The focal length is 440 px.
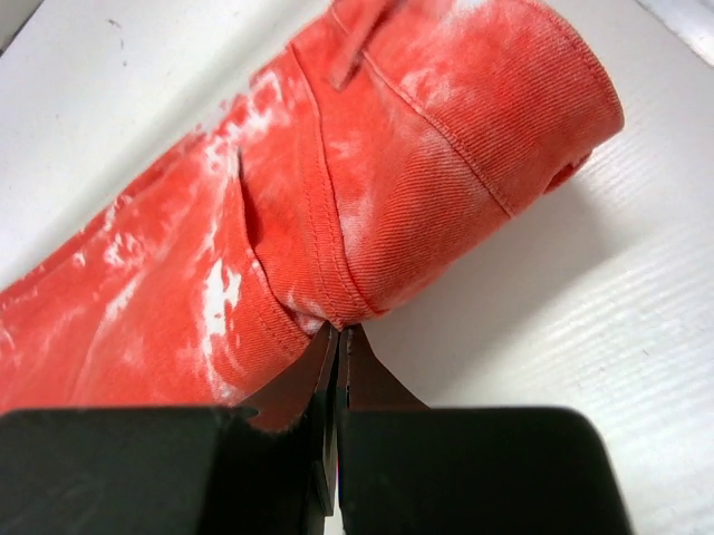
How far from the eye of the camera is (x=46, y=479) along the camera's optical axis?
0.031m

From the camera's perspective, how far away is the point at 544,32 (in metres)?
0.114

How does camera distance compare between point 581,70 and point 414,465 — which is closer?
point 414,465

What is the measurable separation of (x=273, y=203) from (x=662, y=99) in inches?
6.47

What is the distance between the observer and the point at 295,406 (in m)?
0.077

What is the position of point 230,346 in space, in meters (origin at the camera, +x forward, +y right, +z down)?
(0.156, -0.046, 0.027)

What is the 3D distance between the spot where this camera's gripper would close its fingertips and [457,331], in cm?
7.4

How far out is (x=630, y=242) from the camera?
0.177m

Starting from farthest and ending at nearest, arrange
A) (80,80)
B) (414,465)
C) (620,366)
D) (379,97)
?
(80,80), (620,366), (379,97), (414,465)

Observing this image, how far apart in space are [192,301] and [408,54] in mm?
122

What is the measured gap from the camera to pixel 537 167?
123 millimetres

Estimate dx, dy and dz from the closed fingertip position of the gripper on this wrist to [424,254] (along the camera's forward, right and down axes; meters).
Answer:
(-0.022, 0.024, -0.024)

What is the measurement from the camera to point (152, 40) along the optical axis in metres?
0.346

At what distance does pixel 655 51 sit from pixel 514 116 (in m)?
0.119

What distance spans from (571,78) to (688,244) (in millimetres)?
98

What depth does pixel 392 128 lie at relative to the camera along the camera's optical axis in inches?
5.13

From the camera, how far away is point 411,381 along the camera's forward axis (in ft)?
0.684

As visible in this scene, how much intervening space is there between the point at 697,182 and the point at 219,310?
0.191m

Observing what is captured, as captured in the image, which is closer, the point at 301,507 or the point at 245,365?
the point at 301,507

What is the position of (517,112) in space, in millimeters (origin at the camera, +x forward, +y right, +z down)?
(116, 42, -42)

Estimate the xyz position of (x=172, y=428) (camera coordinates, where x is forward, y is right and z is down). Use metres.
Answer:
(0.033, -0.014, 0.012)

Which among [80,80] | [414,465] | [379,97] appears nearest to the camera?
[414,465]

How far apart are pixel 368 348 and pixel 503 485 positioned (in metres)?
0.084

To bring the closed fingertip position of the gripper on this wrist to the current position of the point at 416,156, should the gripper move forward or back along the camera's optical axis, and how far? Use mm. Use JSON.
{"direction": "back", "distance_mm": 28}

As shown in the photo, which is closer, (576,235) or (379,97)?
(379,97)

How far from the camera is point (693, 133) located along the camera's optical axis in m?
0.174

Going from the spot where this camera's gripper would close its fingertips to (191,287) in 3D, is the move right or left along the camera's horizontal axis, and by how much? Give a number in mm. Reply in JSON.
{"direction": "left", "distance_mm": 64}
